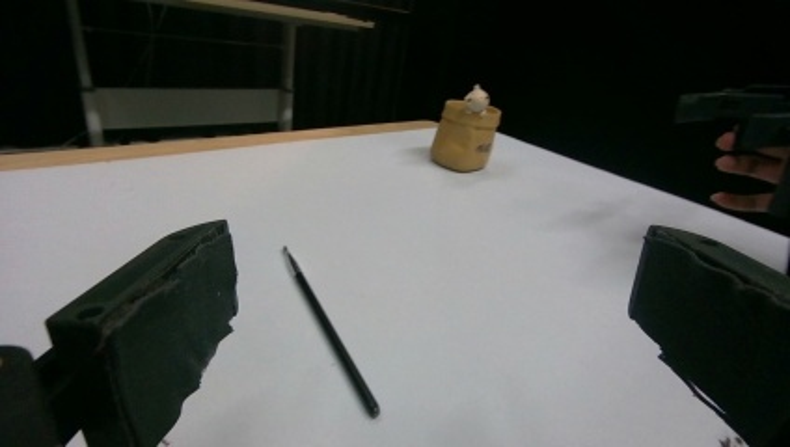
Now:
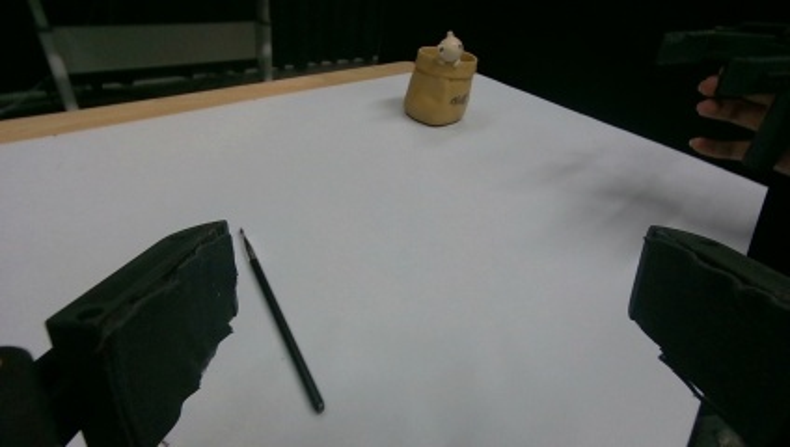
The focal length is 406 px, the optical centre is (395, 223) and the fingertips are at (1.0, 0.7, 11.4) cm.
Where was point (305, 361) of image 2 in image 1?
[358, 368]
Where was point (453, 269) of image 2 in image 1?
[490, 293]
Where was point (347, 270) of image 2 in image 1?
[390, 288]
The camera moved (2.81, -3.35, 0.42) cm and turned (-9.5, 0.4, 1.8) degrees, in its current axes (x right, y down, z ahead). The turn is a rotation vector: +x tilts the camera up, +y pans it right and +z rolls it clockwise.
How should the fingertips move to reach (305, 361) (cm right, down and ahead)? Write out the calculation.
Same point in image 1: (358, 368)
Lens distortion: small
Corrected for the turn = (358, 368) rotated by (9.5, -0.4, -1.8) degrees = (360, 297)
Shift in y = 297 - 361 = -64 px
Pixels from centre = 297 - 223 = 74 px
Depth = (focal length * move down - pixels from centre * move ahead) / shift = (406 * (-3.35) - 74 * 0.42) / (-64) = (-1360.1 - 31.08) / (-64) = -1391.18 / (-64) = 21.7 cm
Right of the camera = (x - centre x) * depth / focal length = (305 - 395) * 21.7 / 406 = -4.8 cm
Down from the camera = (y - centre y) * depth / focal length = (361 - 223) * 21.7 / 406 = 7.4 cm
From the fingertips = (right, down, depth) - fingertips = (-4.8, 7.4, 21.7) - (1.0, 0.7, 11.4) = (-5.8, 6.7, 10.3) cm
Would the fingertips close on that exact spot? no
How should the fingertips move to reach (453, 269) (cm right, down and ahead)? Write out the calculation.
Same point in image 1: (490, 293)
Lens distortion: small
Corrected for the turn = (490, 293) rotated by (9.5, -0.4, -1.8) degrees = (487, 222)
Shift in y = 222 - 269 = -47 px
Pixels from centre = 222 - 223 = -1 px
Depth = (focal length * move down - pixels from centre * move ahead) / shift = (406 * (-3.35) - (-1) * 0.42) / (-47) = (-1360.1 - (-0.42)) / (-47) = -1359.68 / (-47) = 28.9 cm
Right of the camera = (x - centre x) * depth / focal length = (453 - 395) * 28.9 / 406 = 4.1 cm
Down from the camera = (y - centre y) * depth / focal length = (269 - 223) * 28.9 / 406 = 3.3 cm
From the fingertips = (right, down, depth) - fingertips = (4.1, 3.3, 28.9) - (1.0, 0.7, 11.4) = (3.1, 2.6, 17.5) cm
Would the fingertips close on that exact spot? no
